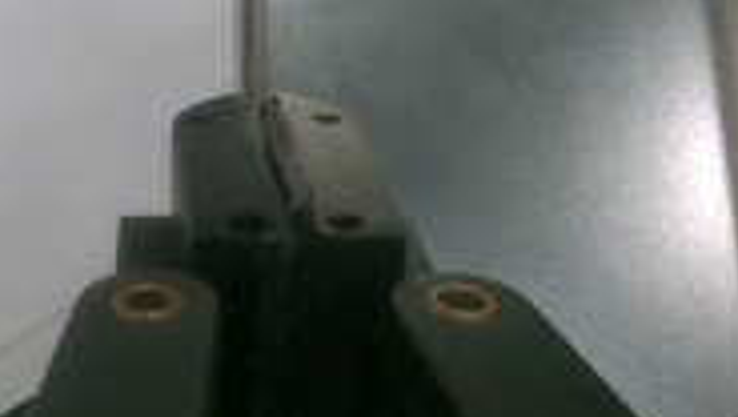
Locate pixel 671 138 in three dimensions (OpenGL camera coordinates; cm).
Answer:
(4.7, 1.1, -15.1)

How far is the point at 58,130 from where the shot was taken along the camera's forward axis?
22.5cm

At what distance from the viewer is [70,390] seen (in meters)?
0.064

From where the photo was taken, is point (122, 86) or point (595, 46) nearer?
point (595, 46)

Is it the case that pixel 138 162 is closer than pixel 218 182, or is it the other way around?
pixel 218 182

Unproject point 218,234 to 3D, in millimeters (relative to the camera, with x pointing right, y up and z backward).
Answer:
(-15, -3, -85)

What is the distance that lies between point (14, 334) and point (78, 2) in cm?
11.6

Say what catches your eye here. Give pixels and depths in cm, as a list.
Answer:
- case (531,70): 15.2 cm

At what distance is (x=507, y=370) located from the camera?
0.241 feet

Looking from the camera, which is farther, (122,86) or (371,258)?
(122,86)

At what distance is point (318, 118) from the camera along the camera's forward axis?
0.111 meters

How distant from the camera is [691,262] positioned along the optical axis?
0.142 meters

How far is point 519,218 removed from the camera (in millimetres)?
144

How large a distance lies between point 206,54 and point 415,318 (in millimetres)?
196

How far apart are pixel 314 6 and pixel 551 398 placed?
9.3 cm

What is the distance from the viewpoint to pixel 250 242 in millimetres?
85

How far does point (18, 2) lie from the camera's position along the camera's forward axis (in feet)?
0.817

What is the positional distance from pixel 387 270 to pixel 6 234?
14.4cm
